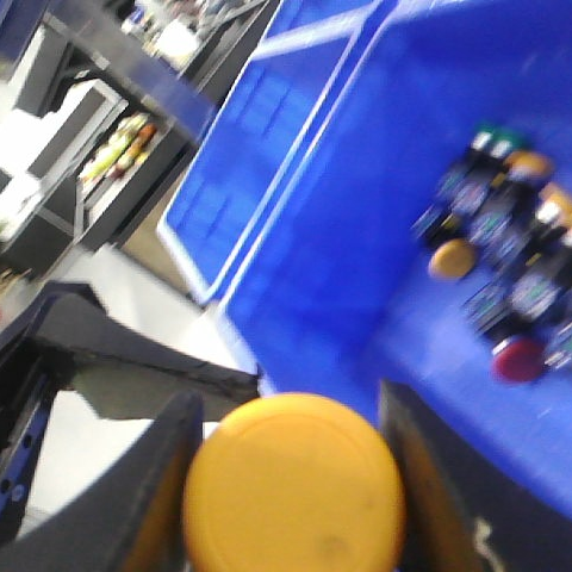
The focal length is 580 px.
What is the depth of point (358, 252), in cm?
58.7
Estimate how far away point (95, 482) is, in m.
0.083
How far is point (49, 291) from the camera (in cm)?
18.8
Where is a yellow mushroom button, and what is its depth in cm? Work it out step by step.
Location: (296, 487)
Edge pixels: (187, 482), (400, 482)
Apparent size = 400 - 187 = 213 px
Real size: about 3.5 cm
Depth = focal length * real size / apparent size = 580 * 3.5 / 213 = 9.5 cm
